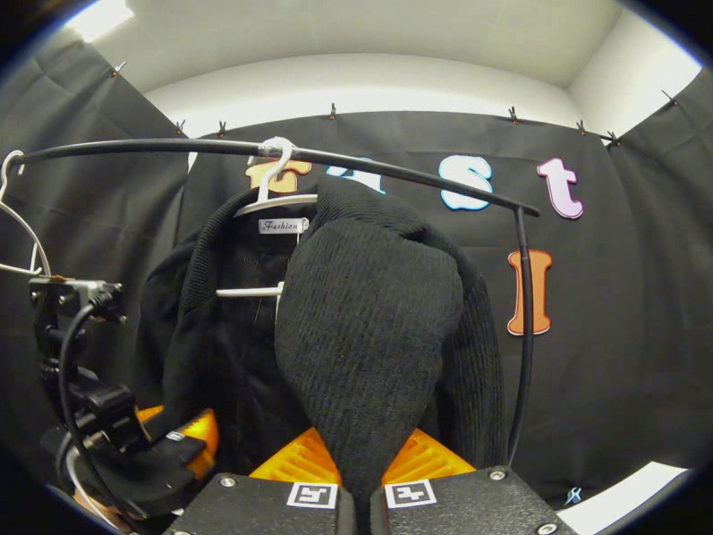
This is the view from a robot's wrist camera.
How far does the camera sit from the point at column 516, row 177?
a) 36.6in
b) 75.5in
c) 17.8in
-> a) 36.6in
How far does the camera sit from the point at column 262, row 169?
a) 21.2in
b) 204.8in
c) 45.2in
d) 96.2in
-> c) 45.2in
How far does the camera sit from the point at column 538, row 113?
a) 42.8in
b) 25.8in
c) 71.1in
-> a) 42.8in
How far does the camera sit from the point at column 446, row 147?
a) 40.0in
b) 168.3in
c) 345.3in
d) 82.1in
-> a) 40.0in
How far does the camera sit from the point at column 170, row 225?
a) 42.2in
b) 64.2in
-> a) 42.2in
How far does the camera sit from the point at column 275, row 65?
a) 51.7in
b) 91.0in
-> a) 51.7in
